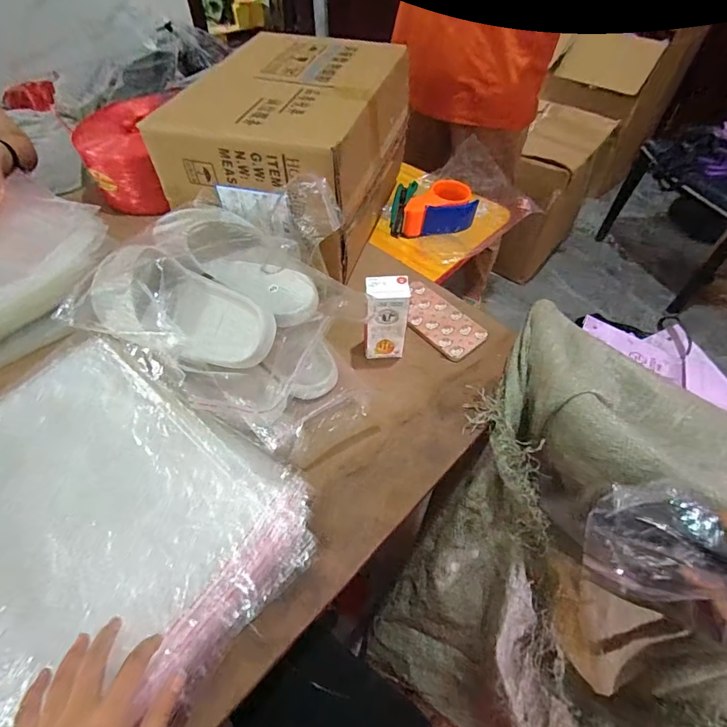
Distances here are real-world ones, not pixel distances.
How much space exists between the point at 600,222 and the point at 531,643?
65.42 inches

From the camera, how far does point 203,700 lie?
0.389m

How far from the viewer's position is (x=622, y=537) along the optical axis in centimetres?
30.8

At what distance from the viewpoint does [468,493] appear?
60.8 cm

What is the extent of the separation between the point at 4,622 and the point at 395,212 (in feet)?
2.617

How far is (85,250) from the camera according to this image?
0.654m

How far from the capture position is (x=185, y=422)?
1.597 feet

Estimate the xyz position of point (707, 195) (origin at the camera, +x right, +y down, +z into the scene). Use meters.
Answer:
(1.039, -0.506, 1.256)

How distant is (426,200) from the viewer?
77.2 centimetres

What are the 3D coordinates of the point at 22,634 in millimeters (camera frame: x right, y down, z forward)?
(-305, 242, 371)

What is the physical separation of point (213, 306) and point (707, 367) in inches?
31.54

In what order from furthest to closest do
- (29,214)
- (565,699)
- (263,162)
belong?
(29,214)
(565,699)
(263,162)

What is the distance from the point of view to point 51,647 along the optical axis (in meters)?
0.368

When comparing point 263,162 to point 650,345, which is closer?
point 263,162

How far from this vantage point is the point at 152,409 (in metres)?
0.496

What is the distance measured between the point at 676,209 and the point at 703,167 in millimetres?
586

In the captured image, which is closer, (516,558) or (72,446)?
(72,446)

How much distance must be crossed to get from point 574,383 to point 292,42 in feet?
2.312

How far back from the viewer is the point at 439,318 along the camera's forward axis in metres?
0.648

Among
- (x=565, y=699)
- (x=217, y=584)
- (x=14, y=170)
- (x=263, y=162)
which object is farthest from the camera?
(x=14, y=170)

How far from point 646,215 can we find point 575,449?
71.25 inches

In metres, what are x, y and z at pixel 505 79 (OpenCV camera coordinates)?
(0.299, -0.598, 0.875)

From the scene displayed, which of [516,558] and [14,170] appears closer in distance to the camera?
[516,558]
